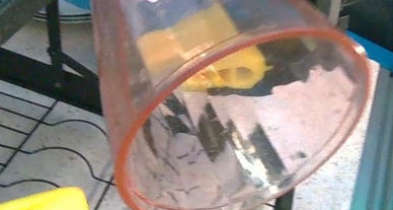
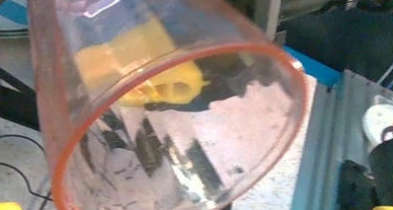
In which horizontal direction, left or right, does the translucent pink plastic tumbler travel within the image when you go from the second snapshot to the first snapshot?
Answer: right
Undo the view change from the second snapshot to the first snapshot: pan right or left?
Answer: right
